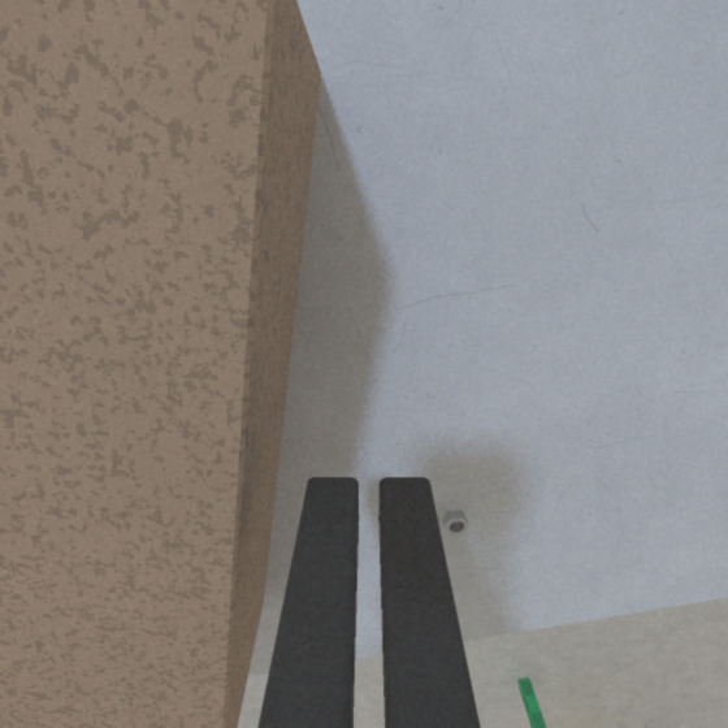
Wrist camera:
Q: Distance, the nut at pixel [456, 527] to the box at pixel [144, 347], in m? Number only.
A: 0.159
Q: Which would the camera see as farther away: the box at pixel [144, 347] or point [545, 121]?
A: point [545, 121]
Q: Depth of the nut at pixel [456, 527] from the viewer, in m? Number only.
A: 0.188
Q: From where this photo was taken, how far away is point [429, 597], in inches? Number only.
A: 3.1
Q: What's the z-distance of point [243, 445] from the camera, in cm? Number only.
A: 8.1
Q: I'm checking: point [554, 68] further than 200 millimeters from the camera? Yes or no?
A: No.
